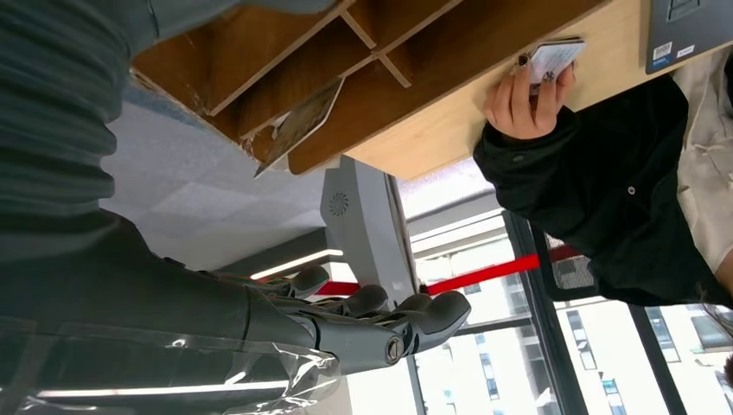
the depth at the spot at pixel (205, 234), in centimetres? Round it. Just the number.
283
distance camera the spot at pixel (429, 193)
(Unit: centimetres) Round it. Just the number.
302
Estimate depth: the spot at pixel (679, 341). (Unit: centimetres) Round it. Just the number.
276
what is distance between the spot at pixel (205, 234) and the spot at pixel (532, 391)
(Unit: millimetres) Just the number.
3022
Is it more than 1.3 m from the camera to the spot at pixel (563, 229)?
No.
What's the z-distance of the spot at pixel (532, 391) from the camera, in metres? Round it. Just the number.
3.20
